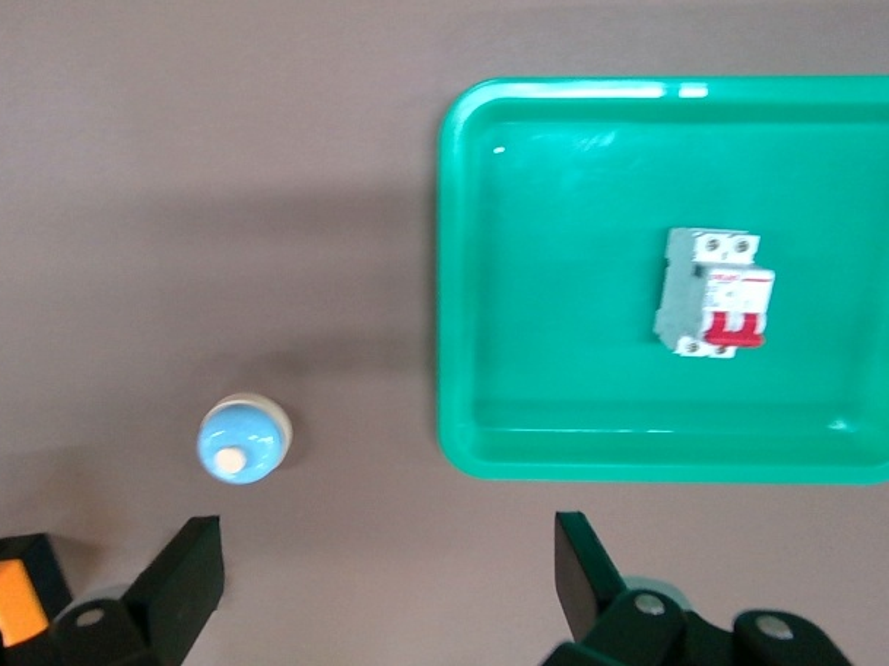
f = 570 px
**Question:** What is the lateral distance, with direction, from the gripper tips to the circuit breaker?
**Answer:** 177 millimeters right

